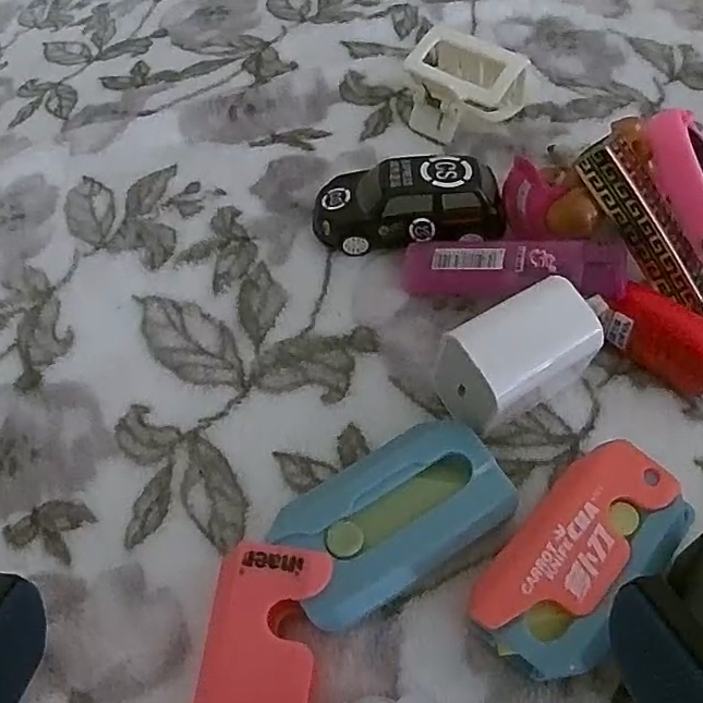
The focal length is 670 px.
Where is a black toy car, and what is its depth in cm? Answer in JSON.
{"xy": [413, 196], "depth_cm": 23.6}
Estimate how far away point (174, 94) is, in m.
0.328
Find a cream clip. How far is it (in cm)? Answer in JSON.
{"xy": [461, 76], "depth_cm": 28.6}
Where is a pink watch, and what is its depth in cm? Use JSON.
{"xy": [697, 184], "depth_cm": 19.8}
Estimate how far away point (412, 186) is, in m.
0.235
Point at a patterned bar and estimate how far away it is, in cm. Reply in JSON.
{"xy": [654, 218], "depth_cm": 19.9}
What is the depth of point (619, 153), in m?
0.200
